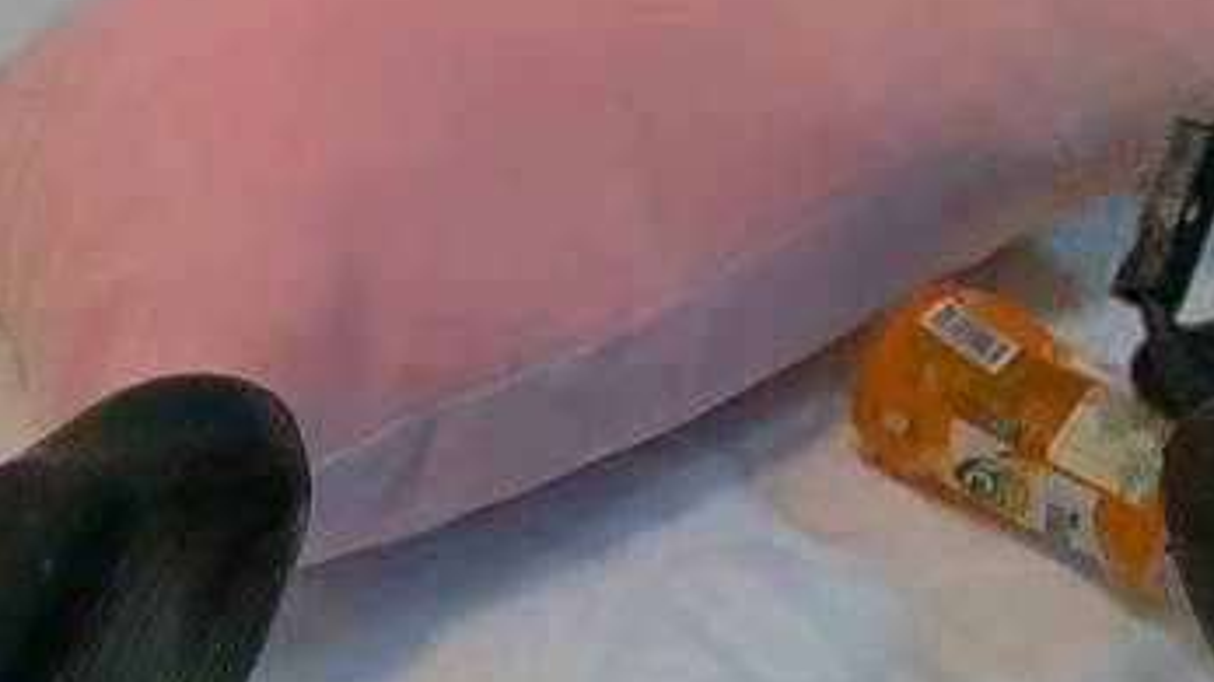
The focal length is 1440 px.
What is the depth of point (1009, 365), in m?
0.38
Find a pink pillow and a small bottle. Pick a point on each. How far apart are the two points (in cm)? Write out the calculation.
Pink pillow: at (502, 159), depth: about 34.5 cm
Small bottle: at (974, 403), depth: about 37.5 cm
Difference across the image: about 13.5 cm
Depth difference = 37.5 - 34.5 = 3.0 cm
Distance = sqrt(difference across the image^2 + depth difference^2) = sqrt(13.5^2 + 3.0^2) = 13.8 cm
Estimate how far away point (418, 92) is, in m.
0.35
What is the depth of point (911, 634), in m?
0.37
